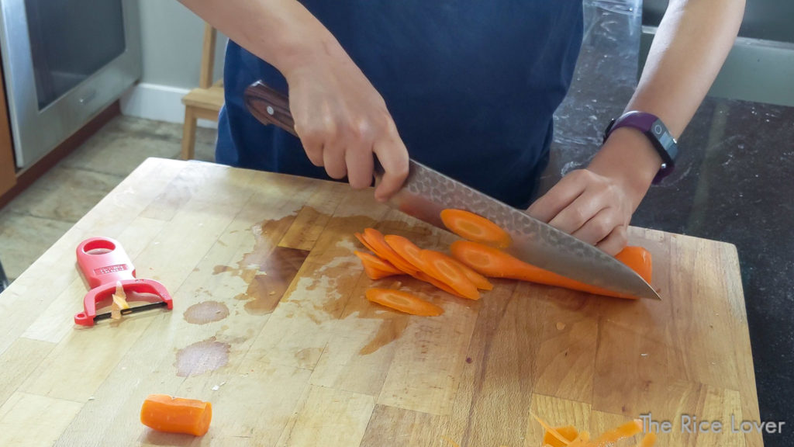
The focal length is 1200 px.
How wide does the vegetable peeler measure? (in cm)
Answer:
5.8 centimeters
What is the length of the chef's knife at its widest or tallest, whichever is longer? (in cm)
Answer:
33.0 centimeters
